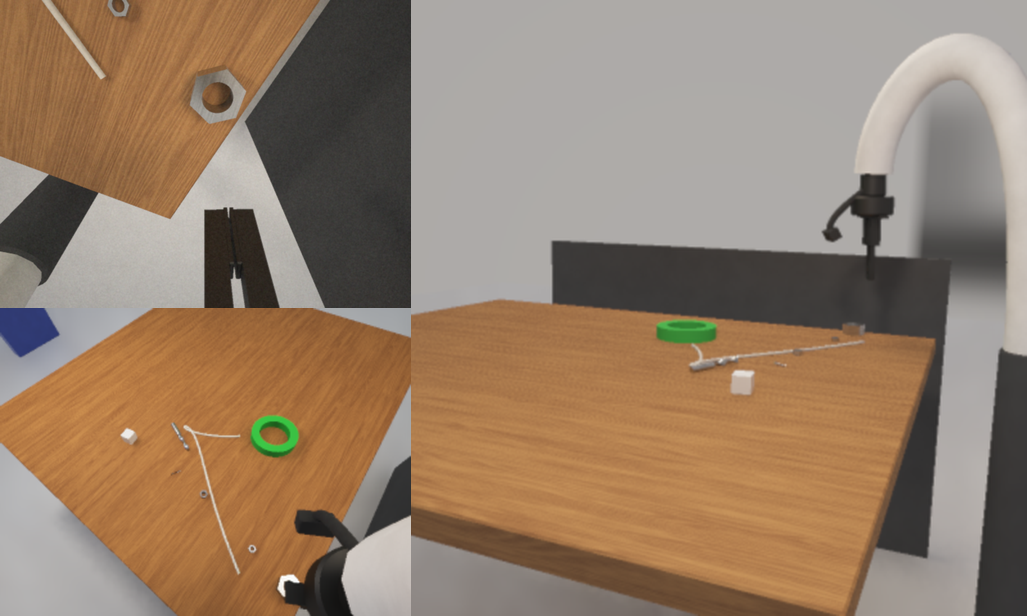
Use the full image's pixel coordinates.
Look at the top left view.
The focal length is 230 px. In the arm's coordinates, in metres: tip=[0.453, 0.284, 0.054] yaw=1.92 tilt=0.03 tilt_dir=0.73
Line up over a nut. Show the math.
Nut: at (222, 108)
Spot straight below the gripper: (215, 122)
Gap right in the picture ≈ 0.005 m
Gap up in the picture ≈ 0.017 m
Picture right, in the arm's axes = (cos(yaw), sin(yaw)) = (cos(1.92), sin(1.92)) = (-0.342, 0.940)
Picture up, in the arm's axes = (-sin(yaw), cos(yaw)) = (-0.940, -0.342)
Move = gap right × picture right + gap up × picture up = 0.005 × (-0.342, 0.940) + 0.017 × (-0.940, -0.342) = (-0.018, -0.001) m
Target = tip + move = (0.453, 0.284) + (-0.018, -0.001) = (0.435, 0.283) m
Distance to move = √((-0.018)² + (-0.001)²) = 0.018 m
Lined up already (within 0.02 m)? 0.018 < 0.02, so yes
